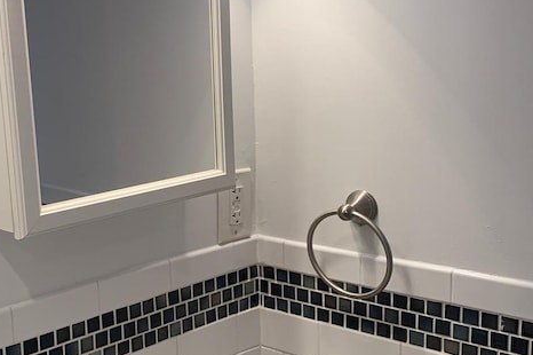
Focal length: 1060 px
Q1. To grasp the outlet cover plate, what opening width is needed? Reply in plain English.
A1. Around 0.06 m across.

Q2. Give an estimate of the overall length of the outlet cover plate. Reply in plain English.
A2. 0.13 m end to end.

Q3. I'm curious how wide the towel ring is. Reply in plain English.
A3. Close to 0.17 m.

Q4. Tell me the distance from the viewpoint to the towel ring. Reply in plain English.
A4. Estimated at 1.65 m.

